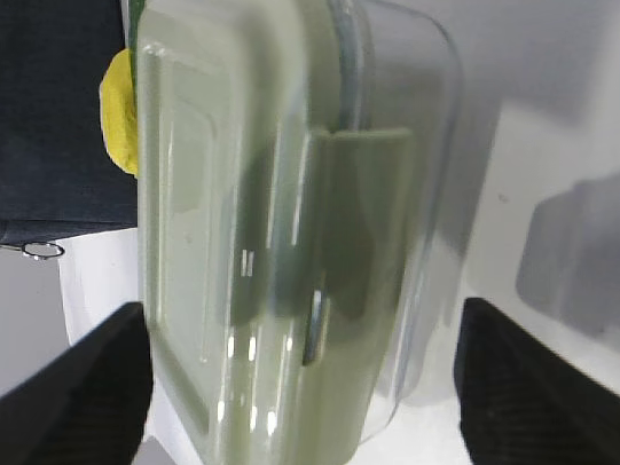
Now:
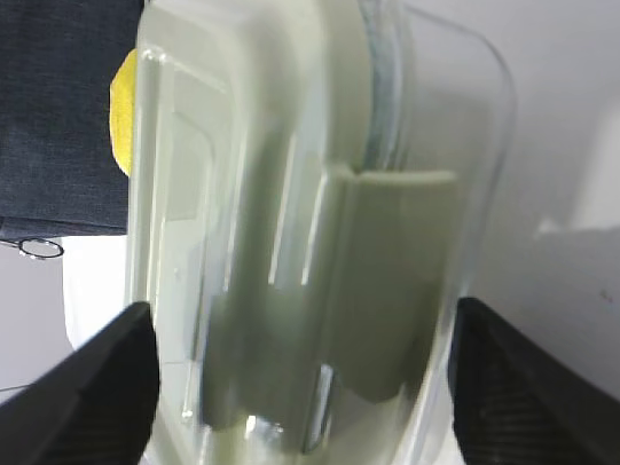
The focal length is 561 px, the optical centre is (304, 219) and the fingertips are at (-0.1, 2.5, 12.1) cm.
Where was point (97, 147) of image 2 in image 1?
[90, 149]
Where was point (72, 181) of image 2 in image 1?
[69, 182]
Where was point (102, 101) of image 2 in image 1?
[91, 105]
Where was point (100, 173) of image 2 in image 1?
[94, 173]
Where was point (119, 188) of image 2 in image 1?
[113, 185]
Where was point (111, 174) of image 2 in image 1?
[104, 173]
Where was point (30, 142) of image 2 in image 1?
[27, 149]
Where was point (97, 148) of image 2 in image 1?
[90, 150]
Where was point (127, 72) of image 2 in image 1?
[114, 73]
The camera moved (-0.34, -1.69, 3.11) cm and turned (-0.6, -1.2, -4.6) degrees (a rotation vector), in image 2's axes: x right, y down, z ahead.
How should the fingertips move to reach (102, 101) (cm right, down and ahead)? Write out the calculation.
Same point in image 1: (91, 105)
Lens distortion: small, but there's too little parallax to triangulate reliably
Estimated depth ≈ 34.1 cm
Right of the camera = (x − centre x) × depth ÷ focal length = (102 − 304) × 34.1 ÷ 561 = -12.3 cm
Down from the camera = (y − centre y) × depth ÷ focal length = (101 − 219) × 34.1 ÷ 561 = -7.2 cm
From the fingertips = (right, down, depth) − fingertips = (-12.3, -7.2, 34.1) − (-0.1, 2.5, 12.1) = (-12.2, -9.7, 22.0) cm
Between the fingers? no
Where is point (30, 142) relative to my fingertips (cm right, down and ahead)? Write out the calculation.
Same point in image 1: (27, 149)
Lens distortion: small
Without the rotation = (27, 149) rotated by (0.6, 1.2, 4.6) degrees = (48, 122)
Shift in y = 122 − 142 = -20 px
Pixels from centre = 122 − 219 = -97 px
Depth = (focal length × move down − pixels from centre × move ahead) ÷ shift = (561 × (-1.69) − (-97) × 3.11) ÷ (-20) = (-948.09 − (-301.67)) ÷ (-20) = -646.42 ÷ (-20) = 32.3 cm
Right of the camera ≈ -15.6 cm
Down from the camera ≈ -4.4 cm
From the fingertips = (right, down, depth) − fingertips = (-15.6, -4.4, 32.3) − (-0.1, 2.5, 12.1) = (-15.5, -6.9, 20.2) cm
Between the fingers? no
